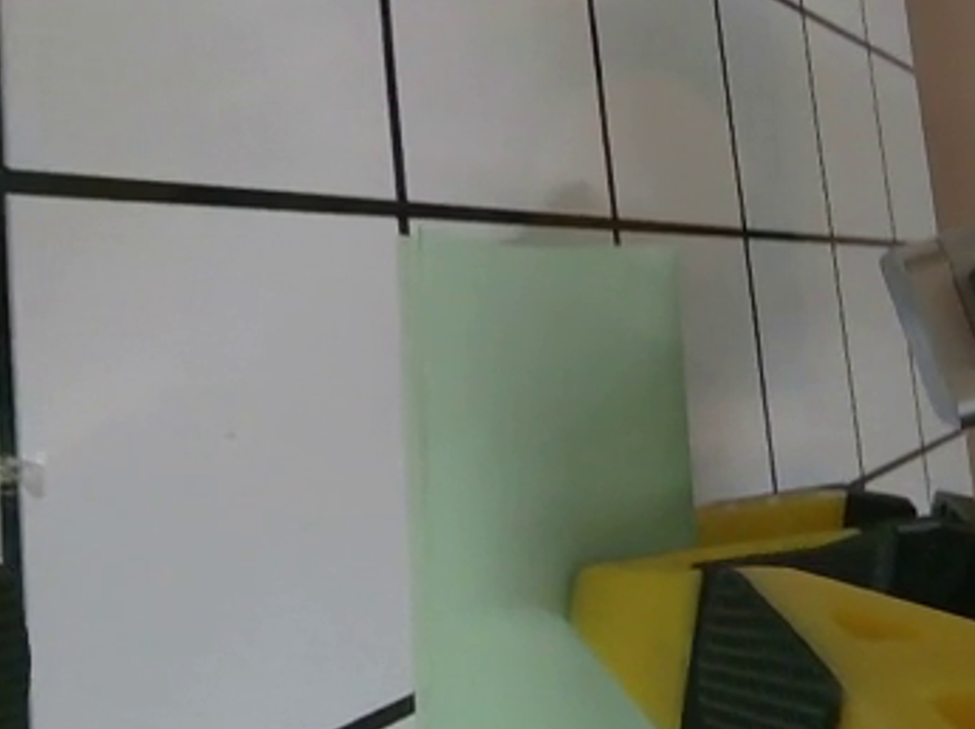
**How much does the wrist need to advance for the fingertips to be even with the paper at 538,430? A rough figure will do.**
Approximately 6 inches

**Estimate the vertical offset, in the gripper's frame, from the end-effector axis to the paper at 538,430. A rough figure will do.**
Down by 4 inches

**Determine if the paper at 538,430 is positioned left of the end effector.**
Nope

